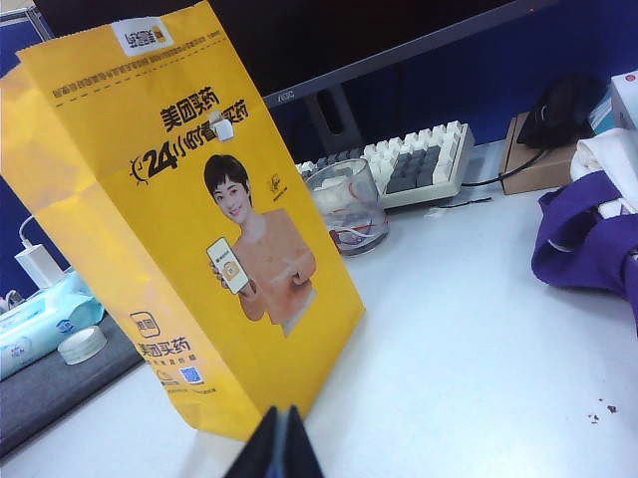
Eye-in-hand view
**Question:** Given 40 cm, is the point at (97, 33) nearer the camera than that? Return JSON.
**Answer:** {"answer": true}

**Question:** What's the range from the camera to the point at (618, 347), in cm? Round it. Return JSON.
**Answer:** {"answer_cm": 28}

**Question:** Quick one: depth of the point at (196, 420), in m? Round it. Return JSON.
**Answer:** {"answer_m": 0.35}

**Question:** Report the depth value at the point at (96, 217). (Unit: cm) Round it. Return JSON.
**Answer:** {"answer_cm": 26}

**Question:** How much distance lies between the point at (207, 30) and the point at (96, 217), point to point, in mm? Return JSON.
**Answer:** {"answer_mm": 146}

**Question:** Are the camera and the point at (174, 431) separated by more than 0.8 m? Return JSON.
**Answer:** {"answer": false}

